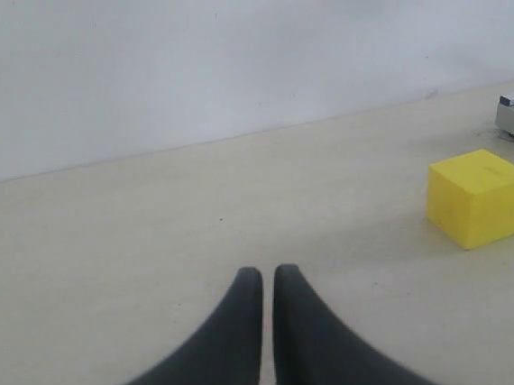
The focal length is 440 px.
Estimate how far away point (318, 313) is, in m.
0.089
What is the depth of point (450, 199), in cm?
40.0
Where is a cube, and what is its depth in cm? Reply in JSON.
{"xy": [479, 193], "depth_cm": 37.2}
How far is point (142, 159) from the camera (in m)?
0.647
